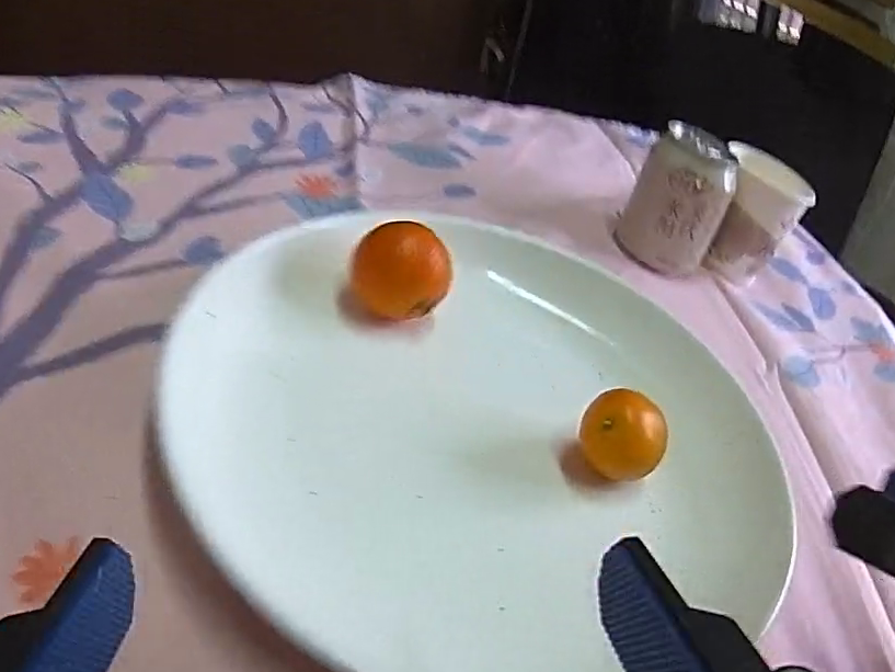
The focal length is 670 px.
Find the true width of the large orange at (402, 270). Measure in millimetres.

Somewhere near 44 mm.

nearer the camera? the large orange at (402, 270) or the paper cup at (772, 195)

Should be the large orange.

